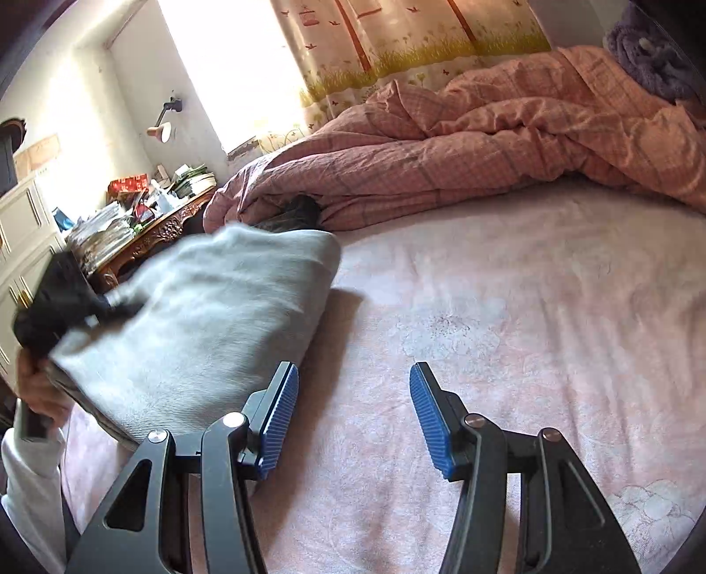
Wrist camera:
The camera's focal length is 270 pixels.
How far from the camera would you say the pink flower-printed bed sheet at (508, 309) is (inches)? 6.8 in
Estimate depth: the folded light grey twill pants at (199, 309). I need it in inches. 7.6 in
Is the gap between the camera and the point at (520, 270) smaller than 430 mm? yep
